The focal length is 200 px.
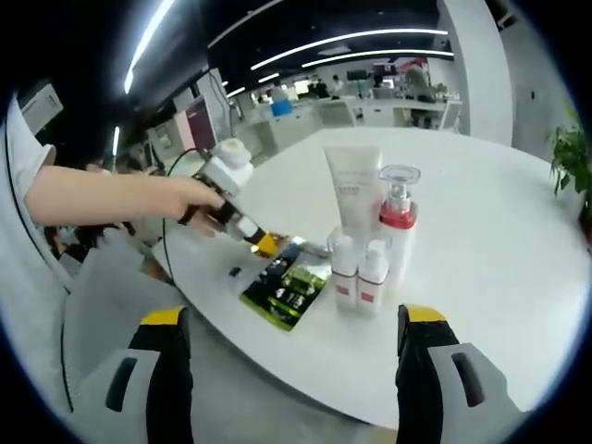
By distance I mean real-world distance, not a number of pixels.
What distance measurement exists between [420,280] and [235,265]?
325 millimetres

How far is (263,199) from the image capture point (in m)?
0.566

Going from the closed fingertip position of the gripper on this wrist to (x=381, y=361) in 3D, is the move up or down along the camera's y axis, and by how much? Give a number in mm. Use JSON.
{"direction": "down", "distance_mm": 102}

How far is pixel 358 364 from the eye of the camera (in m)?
0.173

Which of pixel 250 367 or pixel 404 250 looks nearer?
pixel 404 250

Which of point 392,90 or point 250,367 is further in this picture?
point 392,90

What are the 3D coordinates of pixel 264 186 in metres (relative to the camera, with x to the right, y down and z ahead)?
(-0.096, -0.123, 0.643)

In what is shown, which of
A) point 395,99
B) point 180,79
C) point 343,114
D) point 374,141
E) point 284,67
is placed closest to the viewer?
point 180,79

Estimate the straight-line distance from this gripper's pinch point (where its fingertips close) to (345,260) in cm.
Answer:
6.9

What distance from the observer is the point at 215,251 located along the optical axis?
42.2 cm

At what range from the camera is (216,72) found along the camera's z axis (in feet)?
11.411

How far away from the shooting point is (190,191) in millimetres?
240

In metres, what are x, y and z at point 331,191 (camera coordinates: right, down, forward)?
(0.099, -0.081, 0.496)

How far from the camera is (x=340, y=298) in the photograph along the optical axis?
0.225 metres

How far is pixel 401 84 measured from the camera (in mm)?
2942

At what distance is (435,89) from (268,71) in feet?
12.293

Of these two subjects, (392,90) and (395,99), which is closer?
(395,99)

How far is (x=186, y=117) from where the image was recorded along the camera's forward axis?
672 millimetres

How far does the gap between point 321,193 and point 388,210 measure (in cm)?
33.2

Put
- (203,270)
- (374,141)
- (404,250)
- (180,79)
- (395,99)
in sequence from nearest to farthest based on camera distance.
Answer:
1. (404,250)
2. (203,270)
3. (180,79)
4. (374,141)
5. (395,99)

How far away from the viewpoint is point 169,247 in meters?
0.495

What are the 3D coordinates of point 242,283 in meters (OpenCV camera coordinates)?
(-0.087, 0.105, 0.324)

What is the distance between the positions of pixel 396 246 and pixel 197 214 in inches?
10.97

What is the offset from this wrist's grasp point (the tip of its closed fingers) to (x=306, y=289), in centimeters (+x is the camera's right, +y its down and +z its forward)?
(0.9, 4.2, 15.0)

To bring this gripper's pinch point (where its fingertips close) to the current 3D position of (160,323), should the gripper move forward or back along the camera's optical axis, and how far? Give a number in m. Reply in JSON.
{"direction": "back", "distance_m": 0.052}

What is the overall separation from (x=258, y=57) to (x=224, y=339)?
515.0cm

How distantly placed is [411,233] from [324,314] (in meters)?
0.153
